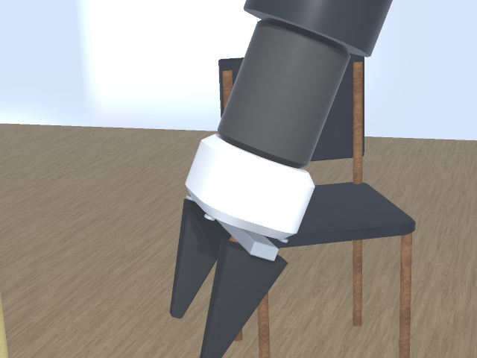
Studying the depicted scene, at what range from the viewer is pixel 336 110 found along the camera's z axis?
238.8 cm

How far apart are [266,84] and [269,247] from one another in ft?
0.234

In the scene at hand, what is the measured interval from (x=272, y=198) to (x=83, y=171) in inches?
167.52

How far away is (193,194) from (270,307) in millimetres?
2389

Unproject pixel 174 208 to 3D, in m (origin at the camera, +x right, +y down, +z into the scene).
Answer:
(-0.298, 0.136, 3.821)

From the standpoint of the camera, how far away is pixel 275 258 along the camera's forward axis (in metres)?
0.360

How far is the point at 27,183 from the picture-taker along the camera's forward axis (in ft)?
14.255

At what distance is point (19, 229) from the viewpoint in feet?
11.849

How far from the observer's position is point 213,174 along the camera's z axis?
1.192 feet

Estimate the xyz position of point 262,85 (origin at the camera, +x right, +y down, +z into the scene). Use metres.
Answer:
(0.011, -0.041, 0.362)

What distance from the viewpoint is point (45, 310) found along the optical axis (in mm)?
2773

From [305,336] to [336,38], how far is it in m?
2.237

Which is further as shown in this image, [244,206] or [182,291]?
[182,291]

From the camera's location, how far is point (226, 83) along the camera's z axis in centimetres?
229.3

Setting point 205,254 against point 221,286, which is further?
point 205,254

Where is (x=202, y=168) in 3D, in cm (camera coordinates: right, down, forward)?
(-1.6, -0.5, 37.7)

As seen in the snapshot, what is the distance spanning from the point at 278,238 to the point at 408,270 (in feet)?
5.935

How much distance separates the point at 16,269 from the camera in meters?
3.147

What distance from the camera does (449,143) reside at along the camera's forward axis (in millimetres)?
4843

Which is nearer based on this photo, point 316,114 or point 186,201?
point 316,114

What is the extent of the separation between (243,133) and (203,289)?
257.0cm
